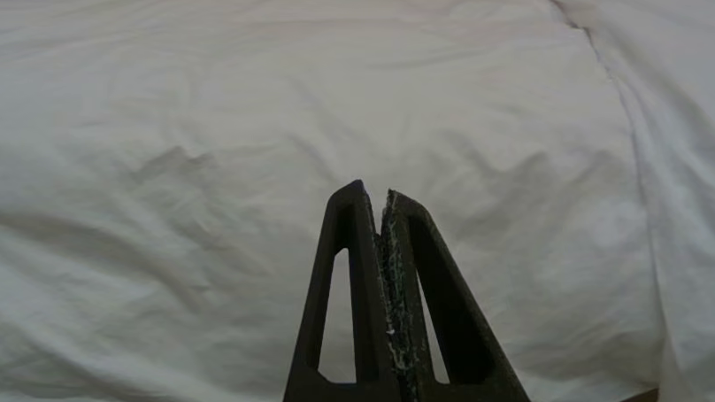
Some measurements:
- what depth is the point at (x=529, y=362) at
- ~552 millimetres
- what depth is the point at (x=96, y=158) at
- ~547 millimetres
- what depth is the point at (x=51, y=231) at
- ~550 millimetres
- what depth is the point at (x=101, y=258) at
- ~552 millimetres
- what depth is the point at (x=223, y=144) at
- ~547 millimetres
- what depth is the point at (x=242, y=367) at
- ~561 millimetres
